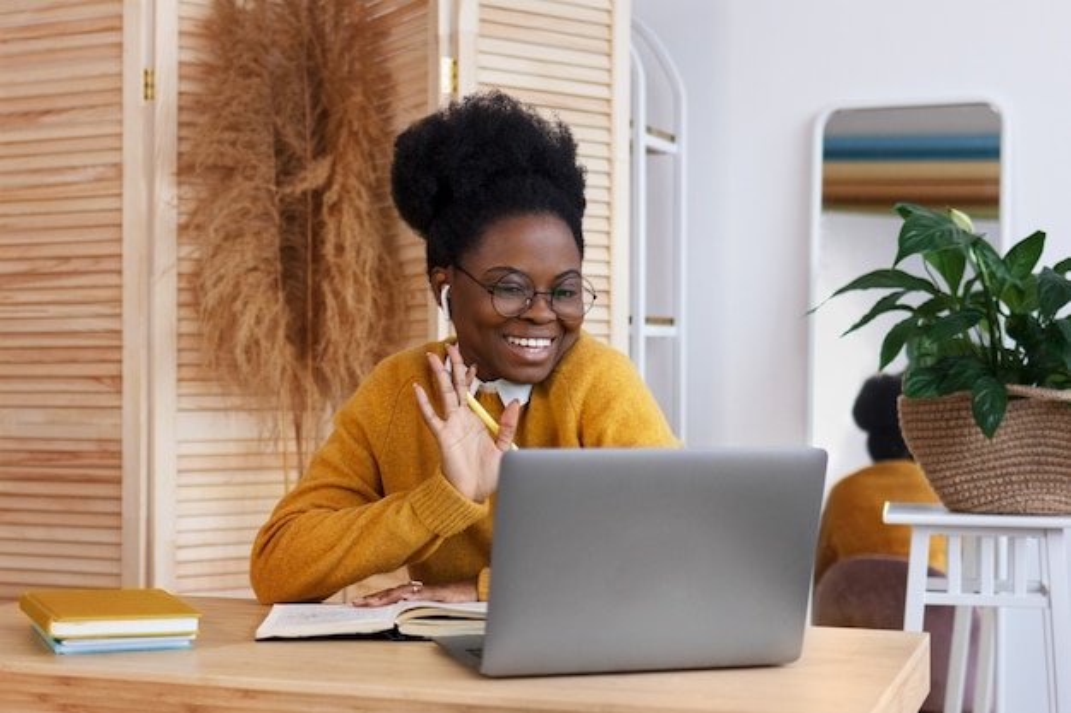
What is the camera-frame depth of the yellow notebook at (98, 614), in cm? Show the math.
Edges: (24, 613), (200, 613)
True span across the line of sight ~ 17.9 cm
Span in pixels = 200 - 24 = 176 px
Focal length ~ 1510 px
Distance = focal length * true span / span in pixels = 1510 * 17.9 / 176 = 153.6 cm
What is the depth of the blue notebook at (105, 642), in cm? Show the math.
Edges: (38, 636), (191, 646)
True span across the line of sight ~ 15.5 cm
Span in pixels = sqrt((191 - 38)**2 + (646 - 636)**2) = 153 px
Distance = focal length * true span / span in pixels = 1510 * 15.5 / 153 = 153.0 cm
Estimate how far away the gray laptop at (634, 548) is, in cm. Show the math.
Edges: (440, 643), (803, 641)
True span across the line of sight ~ 33.0 cm
Span in pixels = sqrt((803 - 440)**2 + (643 - 641)**2) = 363 px
Distance = focal length * true span / span in pixels = 1510 * 33.0 / 363 = 137.3 cm
